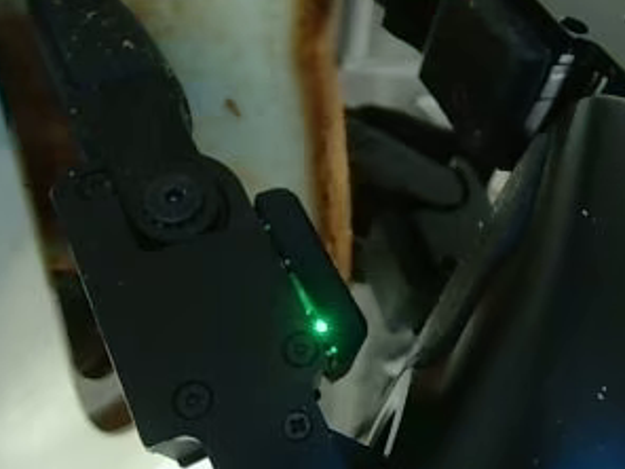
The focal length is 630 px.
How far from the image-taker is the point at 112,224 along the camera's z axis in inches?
3.11

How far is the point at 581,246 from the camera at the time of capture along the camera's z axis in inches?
2.49

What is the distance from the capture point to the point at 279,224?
0.272ft

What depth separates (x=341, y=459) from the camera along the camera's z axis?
0.070 meters

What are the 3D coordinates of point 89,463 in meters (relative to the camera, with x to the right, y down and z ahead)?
(-0.040, 0.042, 0.121)

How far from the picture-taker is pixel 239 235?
0.078m

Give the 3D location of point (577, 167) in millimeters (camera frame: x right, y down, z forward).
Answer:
(30, -8, 70)

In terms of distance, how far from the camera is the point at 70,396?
11.5cm

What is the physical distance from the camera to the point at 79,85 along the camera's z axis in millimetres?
84

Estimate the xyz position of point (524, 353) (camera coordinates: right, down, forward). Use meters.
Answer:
(0.021, 0.012, 0.059)

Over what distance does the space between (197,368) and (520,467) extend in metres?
0.037

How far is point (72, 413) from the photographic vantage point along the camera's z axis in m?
0.116

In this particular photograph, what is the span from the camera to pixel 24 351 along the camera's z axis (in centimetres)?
10.7
